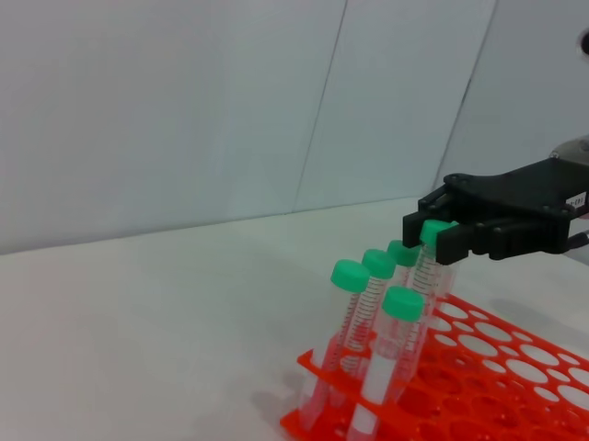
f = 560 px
camera-to-point at 157,390 distance: 36.4 centimetres
distance the tube seen at 424,273 to the point at 497,272: 41.3 centimetres
the point at 230,320 depth (from camera): 46.4 centimetres
camera-to-tube seen at 424,273 distance: 36.5 centimetres
